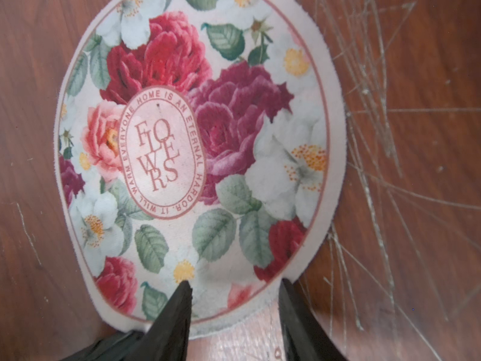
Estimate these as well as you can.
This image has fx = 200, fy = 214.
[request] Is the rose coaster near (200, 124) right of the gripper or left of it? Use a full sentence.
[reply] Relative to the end effector, the rose coaster near (200, 124) falls on the left.
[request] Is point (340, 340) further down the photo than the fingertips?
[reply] Yes.
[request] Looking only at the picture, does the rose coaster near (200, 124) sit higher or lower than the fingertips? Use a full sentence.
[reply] In the picture, the rose coaster near (200, 124) appears higher than the fingertips.
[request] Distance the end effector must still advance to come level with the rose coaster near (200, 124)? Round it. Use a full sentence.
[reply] The along-axis distance from the fingertips to the rose coaster near (200, 124) works out to 0.04 m.
